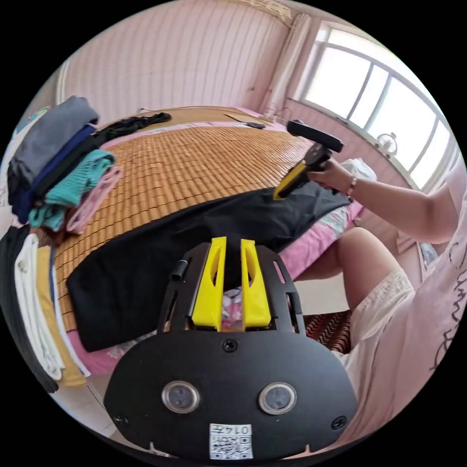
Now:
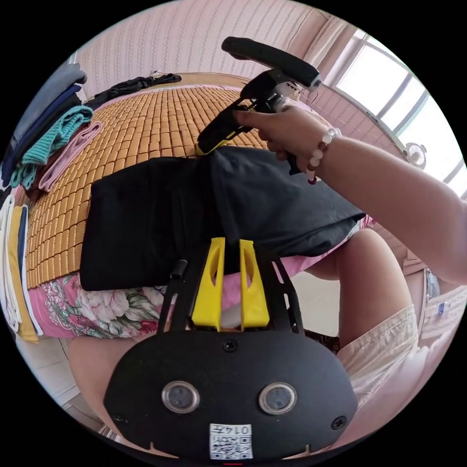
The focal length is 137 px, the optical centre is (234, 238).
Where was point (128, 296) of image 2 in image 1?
hidden
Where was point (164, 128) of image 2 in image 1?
[185, 175]
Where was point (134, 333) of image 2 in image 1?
hidden
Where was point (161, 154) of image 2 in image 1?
[196, 200]
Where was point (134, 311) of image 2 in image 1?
hidden
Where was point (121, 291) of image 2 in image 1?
hidden
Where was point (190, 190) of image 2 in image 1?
[232, 227]
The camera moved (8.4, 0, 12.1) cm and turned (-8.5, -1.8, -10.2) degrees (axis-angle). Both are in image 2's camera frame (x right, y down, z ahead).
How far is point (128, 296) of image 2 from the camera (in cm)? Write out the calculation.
Same point in image 1: hidden, so can't triangulate
Estimated depth ≈ 15.2 cm
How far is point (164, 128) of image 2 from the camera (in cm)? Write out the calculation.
Same point in image 1: (185, 175)
Lens distortion: too large to triangulate
Estimated depth ≈ 28.5 cm
